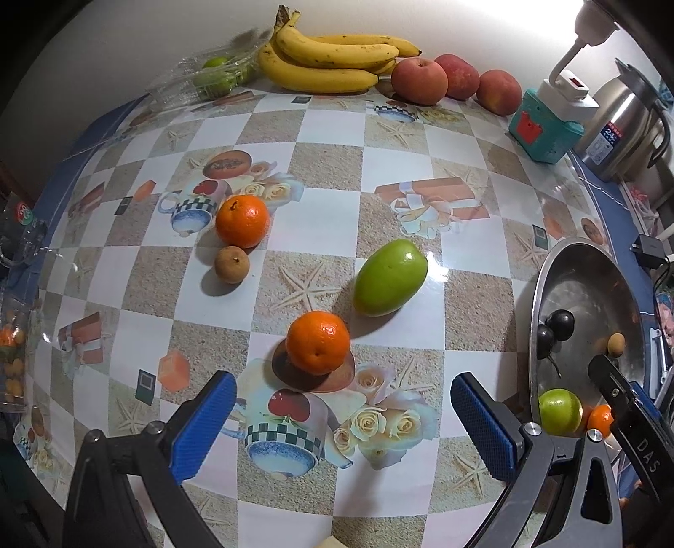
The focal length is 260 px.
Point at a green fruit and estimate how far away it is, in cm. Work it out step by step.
Pixel: (389, 278)
Opposite edges: (355, 309), (418, 251)
Span in the image = √((418 − 355)² + (309 − 251)²) = 86 px
Actual span ≈ 5.2 cm
Depth = focal length × actual span / span in the image = 260 × 5.2 / 86 = 15.7 cm
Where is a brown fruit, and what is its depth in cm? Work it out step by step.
Pixel: (232, 265)
Opposite edges: (223, 281), (240, 248)
Span in the image = √((240 − 223)² + (281 − 248)²) = 37 px
Actual span ≈ 2.4 cm
Depth = focal length × actual span / span in the image = 260 × 2.4 / 37 = 16.9 cm
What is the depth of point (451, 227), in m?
0.196
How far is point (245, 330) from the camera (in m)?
0.167
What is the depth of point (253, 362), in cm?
16.1
